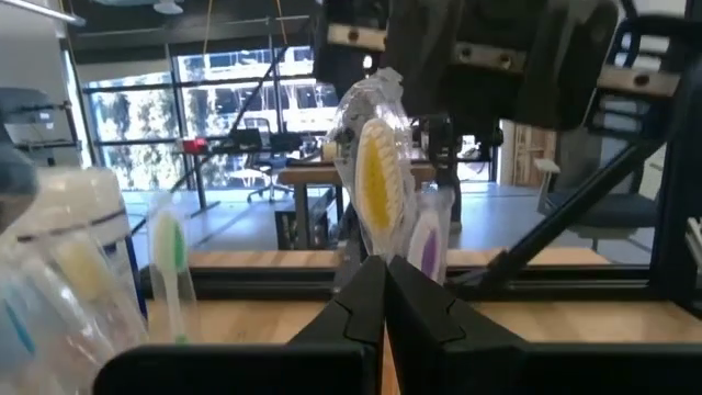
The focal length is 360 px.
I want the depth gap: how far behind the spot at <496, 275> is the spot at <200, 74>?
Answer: 3.93 m
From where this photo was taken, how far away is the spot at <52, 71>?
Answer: 4.14 m
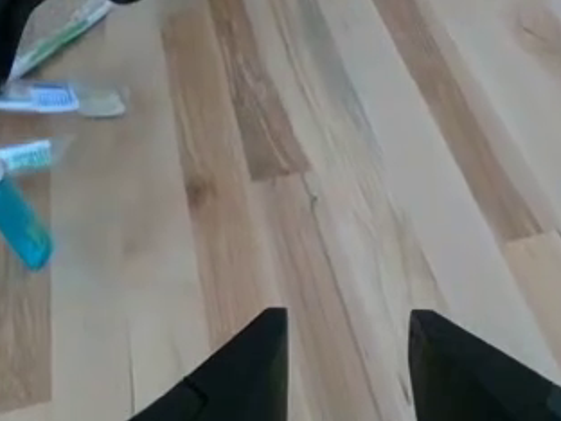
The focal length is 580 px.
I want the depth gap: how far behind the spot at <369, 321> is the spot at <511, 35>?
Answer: 0.13 m
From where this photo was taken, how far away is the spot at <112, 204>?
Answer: 0.38 m
